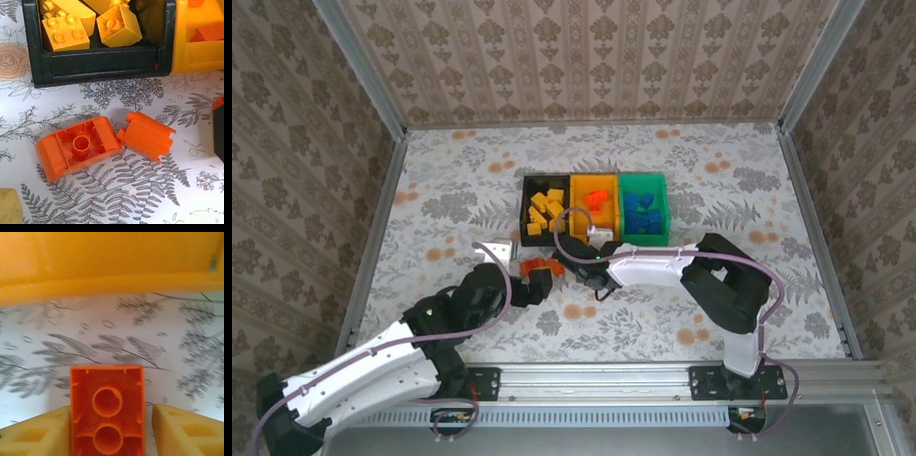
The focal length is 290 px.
At what distance from the camera does the black bin near <98, 67> appear? Roughly is fine. Close to 25cm.
Camera distance of the spot at <191, 207>? Roughly is fine. 25cm, roughly.
distance camera the spot at <169, 13>
Roughly is fine. The depth is 24cm.
Determine whether the spot at <190, 102> or the spot at <47, 73> is closer to the camera. The spot at <47, 73> is nearer the lens.
